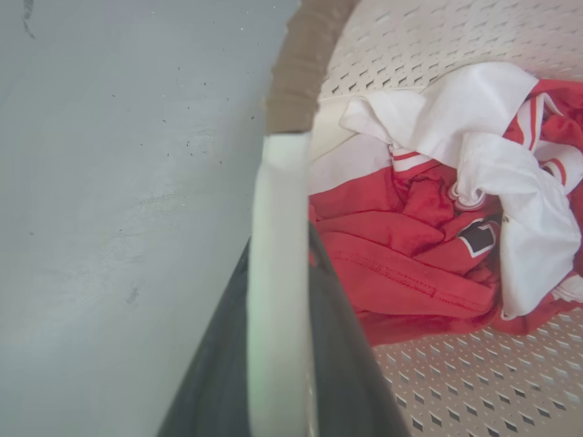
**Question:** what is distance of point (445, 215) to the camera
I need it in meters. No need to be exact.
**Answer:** 0.23 m from the camera.

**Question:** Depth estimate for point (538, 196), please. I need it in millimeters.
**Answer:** The depth is 194 mm.

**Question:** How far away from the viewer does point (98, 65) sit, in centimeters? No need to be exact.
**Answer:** Estimated at 27 cm.

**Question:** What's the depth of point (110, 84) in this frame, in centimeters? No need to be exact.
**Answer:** Around 28 cm.

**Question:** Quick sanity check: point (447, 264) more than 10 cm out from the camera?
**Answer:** yes

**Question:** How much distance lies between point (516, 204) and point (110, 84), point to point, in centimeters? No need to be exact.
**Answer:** About 36 cm apart.

